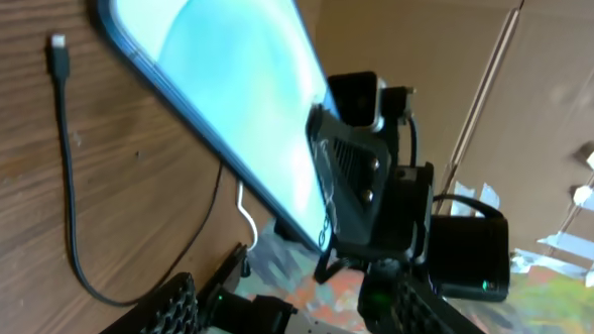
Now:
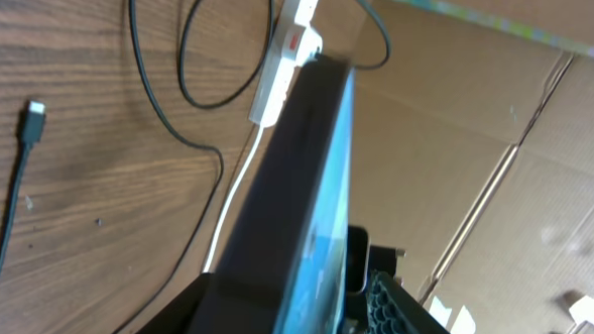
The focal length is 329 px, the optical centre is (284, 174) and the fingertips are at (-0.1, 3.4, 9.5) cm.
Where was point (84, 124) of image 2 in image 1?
[102, 57]
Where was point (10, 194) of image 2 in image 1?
[61, 130]
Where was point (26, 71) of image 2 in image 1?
[37, 5]
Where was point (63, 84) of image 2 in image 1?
[71, 16]
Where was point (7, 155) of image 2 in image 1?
[47, 93]
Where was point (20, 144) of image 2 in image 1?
[55, 81]
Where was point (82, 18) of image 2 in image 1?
out of view
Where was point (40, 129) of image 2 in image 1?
[67, 64]
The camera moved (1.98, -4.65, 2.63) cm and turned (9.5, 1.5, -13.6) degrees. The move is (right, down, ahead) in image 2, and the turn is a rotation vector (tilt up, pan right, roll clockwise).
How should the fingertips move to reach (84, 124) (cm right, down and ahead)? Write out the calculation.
In image 1: (102, 57)
Lens distortion: small
With the camera's turn undone = (102, 57) rotated by (-9.5, -1.5, 13.6) degrees = (126, 76)
Disparity in y = 76 - 124 = -48 px
Pixels from centre = 76 - 174 = -98 px
Depth = (focal length × move down - pixels from centre × move ahead) / disparity = (329 × (-4.65) - (-98) × 2.63) / (-48) = (-1529.85 - (-257.74)) / (-48) = -1272.11 / (-48) = 26.5 cm
Right of the camera ≈ -16.3 cm
Down from the camera ≈ -4.0 cm
From the fingertips = (right, down, depth) - fingertips = (-16.3, -4.0, 26.5) - (-0.1, 3.4, 9.5) = (-16.2, -7.4, 17.0) cm
Is that point where the fingertips would close? no
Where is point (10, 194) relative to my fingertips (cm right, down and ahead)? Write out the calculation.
In image 1: (61, 130)
Lens distortion: small
With the camera's turn undone = (61, 130) rotated by (-9.5, -1.5, 13.6) degrees = (63, 132)
Disparity in y = 132 - 194 = -62 px
Pixels from centre = 132 - 174 = -42 px
Depth = (focal length × move down - pixels from centre × move ahead) / disparity = (329 × (-4.65) - (-42) × 2.63) / (-62) = (-1529.85 - (-110.46)) / (-62) = -1419.39 / (-62) = 22.9 cm
Right of the camera ≈ -19.3 cm
Down from the camera ≈ 1.4 cm
From the fingertips = (right, down, depth) - fingertips = (-19.3, 1.4, 22.9) - (-0.1, 3.4, 9.5) = (-19.2, -2.0, 13.4) cm
Is that point where the fingertips would close? no
